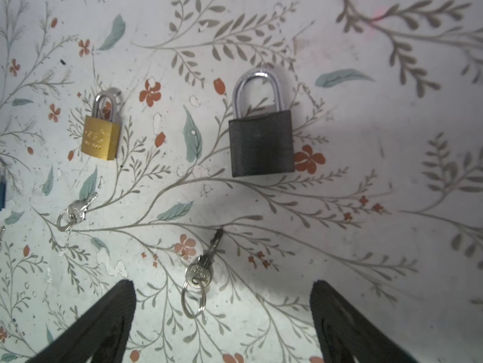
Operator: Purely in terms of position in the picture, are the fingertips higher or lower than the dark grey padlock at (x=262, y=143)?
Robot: Lower
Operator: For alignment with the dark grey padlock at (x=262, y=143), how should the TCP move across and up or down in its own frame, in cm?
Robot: Right by 2.0cm and up by 5.6cm
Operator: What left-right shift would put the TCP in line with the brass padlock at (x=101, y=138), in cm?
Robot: Left by 8.0cm
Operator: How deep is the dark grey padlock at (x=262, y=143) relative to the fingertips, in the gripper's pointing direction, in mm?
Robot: 35mm
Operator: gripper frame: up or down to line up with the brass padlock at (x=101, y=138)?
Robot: Up
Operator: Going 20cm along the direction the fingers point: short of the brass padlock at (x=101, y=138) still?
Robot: No
